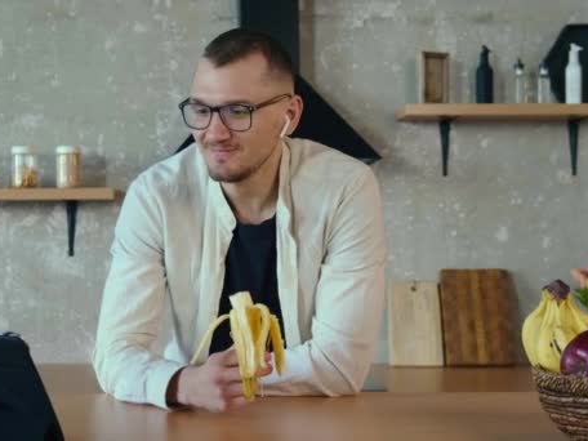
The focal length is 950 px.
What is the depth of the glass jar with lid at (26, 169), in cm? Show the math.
Opposite edges: (24, 145), (25, 187)
Physical span ≈ 13.3 cm
Span in pixels = sqrt((25 - 24)^2 + (187 - 145)^2) = 42 px
Distance = focal length * physical span / span in pixels = 950 * 13.3 / 42 = 300.8 cm
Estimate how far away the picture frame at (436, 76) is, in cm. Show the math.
Opposite edges: (434, 51), (434, 103)
Physical span ≈ 16.6 cm
Span in pixels = 103 - 51 = 52 px
Distance = focal length * physical span / span in pixels = 950 * 16.6 / 52 = 303.3 cm
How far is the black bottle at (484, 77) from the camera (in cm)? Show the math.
Opposite edges: (484, 45), (484, 103)
Physical span ≈ 18.8 cm
Span in pixels = 103 - 45 = 58 px
Distance = focal length * physical span / span in pixels = 950 * 18.8 / 58 = 307.9 cm
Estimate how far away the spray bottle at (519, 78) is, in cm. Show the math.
Opposite edges: (519, 58), (520, 103)
Physical span ≈ 14.4 cm
Span in pixels = sqrt((520 - 519)^2 + (103 - 58)^2) = 45 px
Distance = focal length * physical span / span in pixels = 950 * 14.4 / 45 = 304.0 cm
